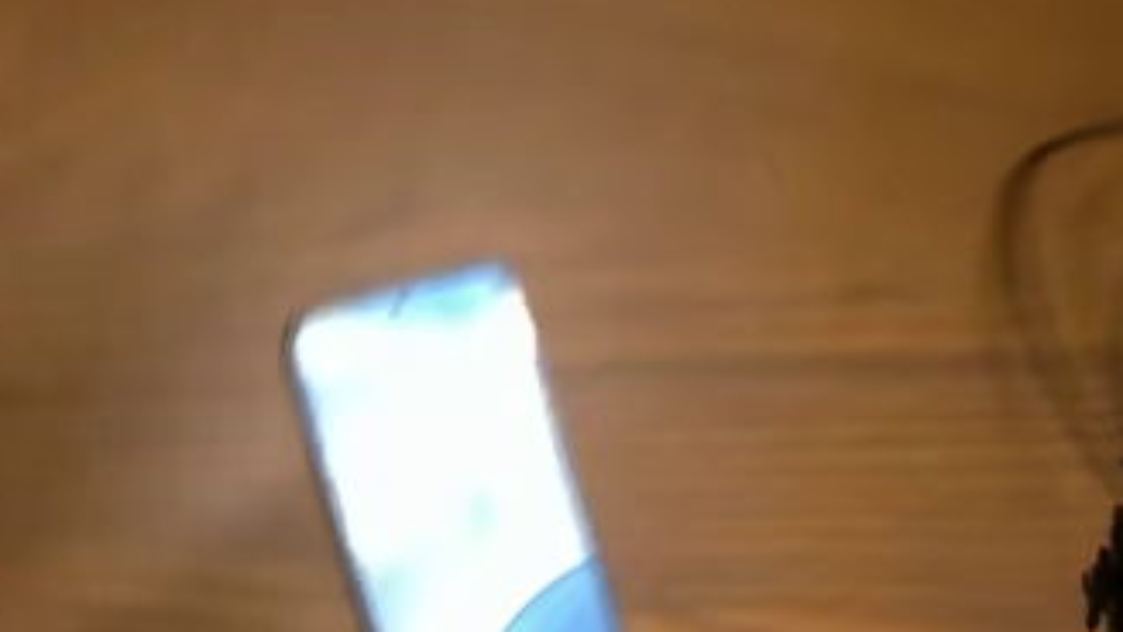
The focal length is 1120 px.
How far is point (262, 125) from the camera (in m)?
0.38
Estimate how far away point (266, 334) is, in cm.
35.7
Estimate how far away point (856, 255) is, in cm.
42.3
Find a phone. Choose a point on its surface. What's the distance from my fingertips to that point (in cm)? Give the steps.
Where the fingertips would meet: pixel (489, 551), depth ~ 9.5 cm
Phone: pixel (417, 365), depth ~ 36.0 cm
Ahead = object depth - fingertip depth = 36.0 - 9.5 = 26.5 cm
Right of the fingertips ~ -2.6 cm
Down from the fingertips ~ 3.4 cm
Distance = sqrt(ahead**2 + right**2 + down**2) = sqrt(26.5**2 + (-2.6)**2 + 3.4**2) = 26.8 cm
